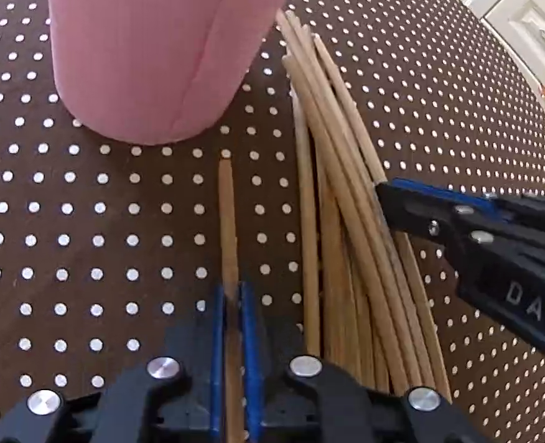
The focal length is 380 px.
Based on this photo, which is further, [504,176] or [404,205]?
[504,176]

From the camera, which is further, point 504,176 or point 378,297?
point 504,176

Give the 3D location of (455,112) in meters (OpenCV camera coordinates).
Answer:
(0.121, -0.068, 0.223)

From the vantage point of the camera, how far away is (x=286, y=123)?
16.1 cm

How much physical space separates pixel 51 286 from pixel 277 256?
3.11 inches

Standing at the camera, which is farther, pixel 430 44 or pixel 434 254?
pixel 430 44

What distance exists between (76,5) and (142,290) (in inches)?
3.57

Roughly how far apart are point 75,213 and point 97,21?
65mm

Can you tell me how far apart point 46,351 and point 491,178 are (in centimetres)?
25.0

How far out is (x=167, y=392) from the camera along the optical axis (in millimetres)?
67

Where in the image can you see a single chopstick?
(227, 215)

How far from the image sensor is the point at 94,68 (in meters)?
0.102

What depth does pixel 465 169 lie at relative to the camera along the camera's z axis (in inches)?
8.09

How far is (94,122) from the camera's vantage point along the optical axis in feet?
0.407

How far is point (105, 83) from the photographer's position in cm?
10.7

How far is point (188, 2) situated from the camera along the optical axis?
8.0 centimetres

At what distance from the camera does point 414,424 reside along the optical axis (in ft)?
0.196

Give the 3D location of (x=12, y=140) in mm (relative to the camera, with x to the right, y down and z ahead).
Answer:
(-95, -29, 115)
